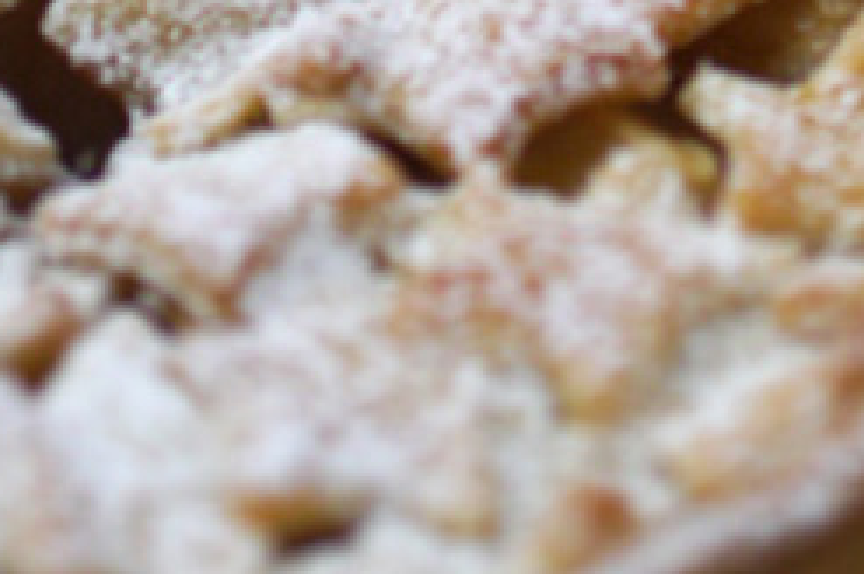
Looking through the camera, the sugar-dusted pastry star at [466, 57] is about thirty-six centimetres away.
